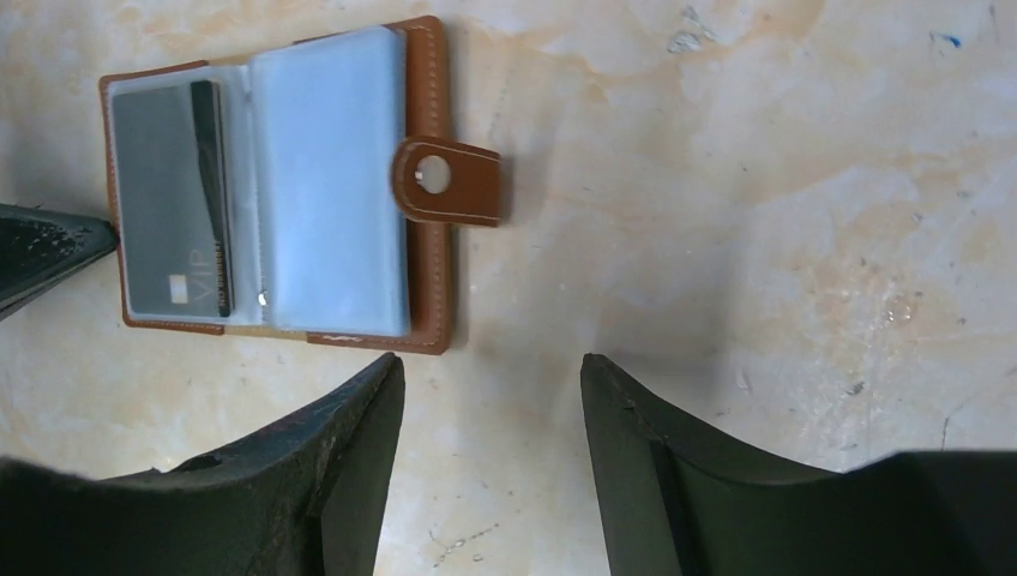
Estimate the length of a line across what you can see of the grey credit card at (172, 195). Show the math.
True size ≈ 8.6 cm
Edges: (164, 87), (182, 316)
Apparent size = √((182 - 164)² + (316 - 87)²) = 230 px
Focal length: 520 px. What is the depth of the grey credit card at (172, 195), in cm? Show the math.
Depth = focal length · true size / apparent size = 520 · 8.6 / 230 = 19.4 cm
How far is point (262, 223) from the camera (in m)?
0.180
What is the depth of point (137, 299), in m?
0.207
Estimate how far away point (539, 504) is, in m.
0.167
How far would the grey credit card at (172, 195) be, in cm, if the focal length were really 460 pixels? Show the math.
Depth = focal length · true size / apparent size = 460 · 8.6 / 230 = 17.2 cm
